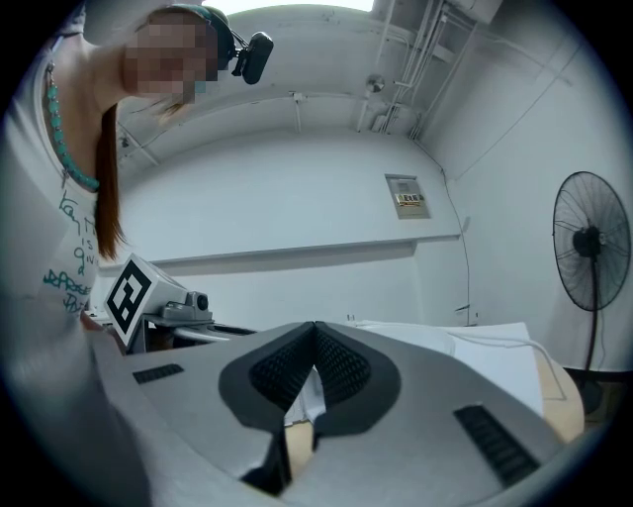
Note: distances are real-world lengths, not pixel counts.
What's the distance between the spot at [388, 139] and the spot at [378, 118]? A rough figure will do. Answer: 30 cm.
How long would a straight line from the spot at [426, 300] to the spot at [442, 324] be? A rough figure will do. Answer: 31 cm.
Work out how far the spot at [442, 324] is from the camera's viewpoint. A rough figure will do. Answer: 108 cm.
